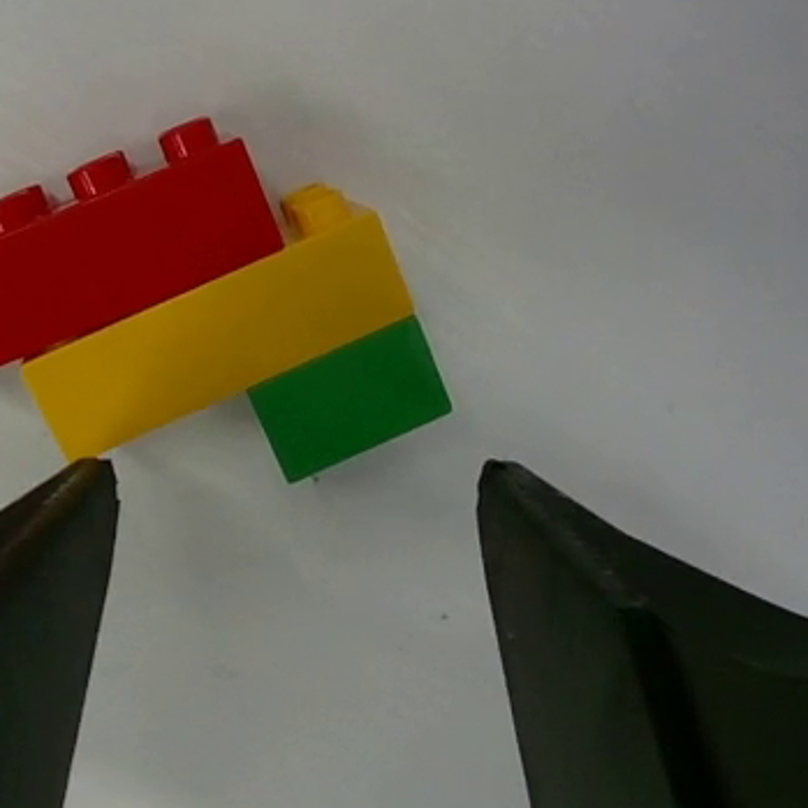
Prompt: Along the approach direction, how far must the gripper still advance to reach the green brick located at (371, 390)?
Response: 14 millimetres

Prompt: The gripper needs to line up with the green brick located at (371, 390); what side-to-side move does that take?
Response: 13 millimetres to the right

